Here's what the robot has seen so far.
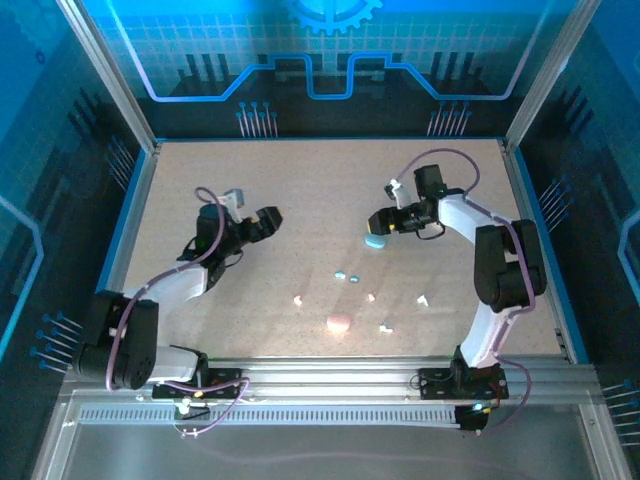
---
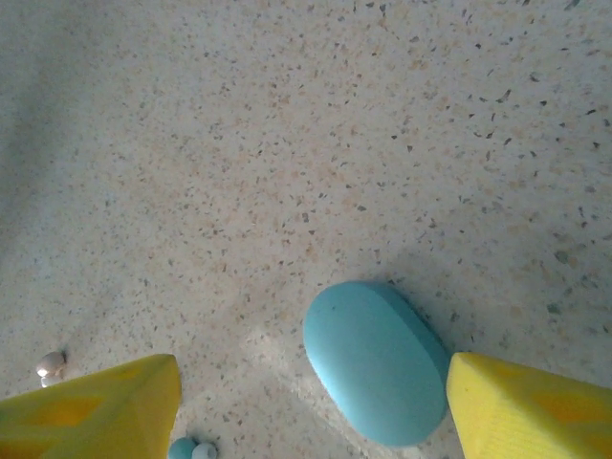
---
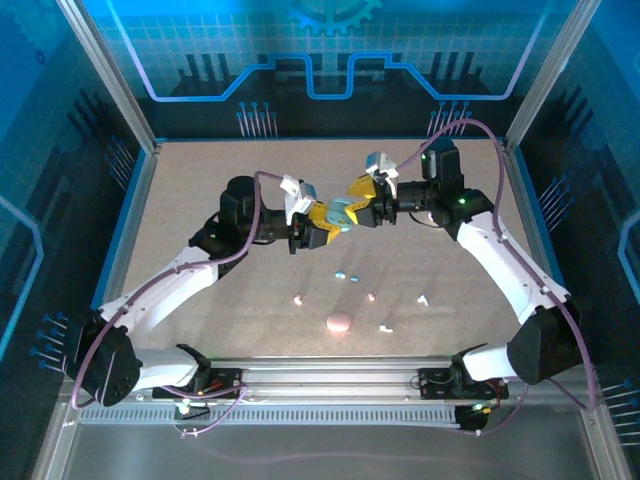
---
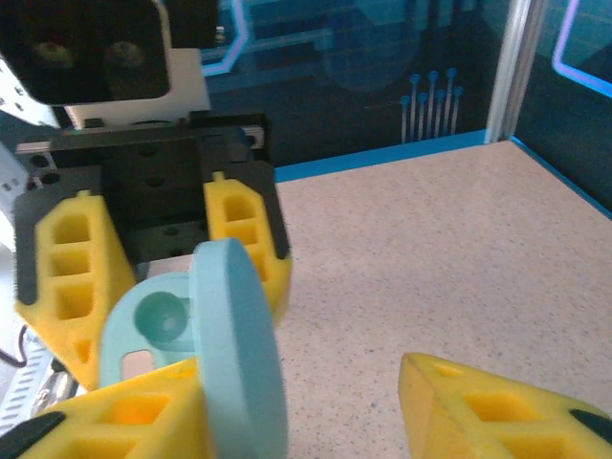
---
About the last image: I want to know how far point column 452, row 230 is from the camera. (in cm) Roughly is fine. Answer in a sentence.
It's 58 centimetres away.
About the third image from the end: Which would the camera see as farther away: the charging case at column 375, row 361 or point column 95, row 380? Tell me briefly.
the charging case at column 375, row 361
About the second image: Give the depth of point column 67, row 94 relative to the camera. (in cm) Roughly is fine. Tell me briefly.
Roughly 31 centimetres.
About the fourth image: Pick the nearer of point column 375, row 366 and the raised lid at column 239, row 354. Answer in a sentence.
It's the raised lid at column 239, row 354.
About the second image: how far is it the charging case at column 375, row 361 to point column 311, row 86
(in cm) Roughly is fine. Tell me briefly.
Roughly 13 centimetres.
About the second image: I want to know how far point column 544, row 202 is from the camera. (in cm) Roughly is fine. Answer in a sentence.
I'd say 12 centimetres.
